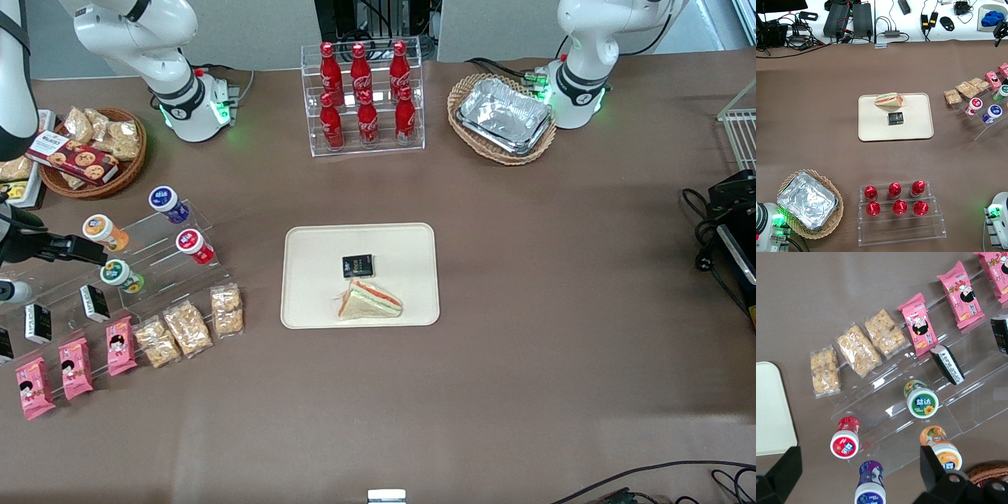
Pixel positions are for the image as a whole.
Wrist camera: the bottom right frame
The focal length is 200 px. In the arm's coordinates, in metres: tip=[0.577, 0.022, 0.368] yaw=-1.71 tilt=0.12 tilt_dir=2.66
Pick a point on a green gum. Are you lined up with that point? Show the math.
Green gum: at (922, 402)
Where the gripper would land: (877, 368)
Gap right in the image ≈ 0.087 m
Gap up in the image ≈ -0.045 m
Image right, in the arm's axes = (cos(yaw), sin(yaw)) = (cos(-1.71), sin(-1.71)) = (-0.139, -0.990)
Image up, in the arm's axes = (-sin(yaw), cos(yaw)) = (0.990, -0.139)
Move = gap right * image right + gap up * image up = 0.087 * (-0.139, -0.990) + (-0.045) * (0.990, -0.139) = (-0.057, -0.080) m
Goal = tip + move = (0.577, 0.022) + (-0.057, -0.080) = (0.520, -0.058) m
Distance to move = sqrt((-0.057)^2 + (-0.080)^2) = 0.098 m
Lined up (within 0.02 m)? 0.098 >= 0.02, so no
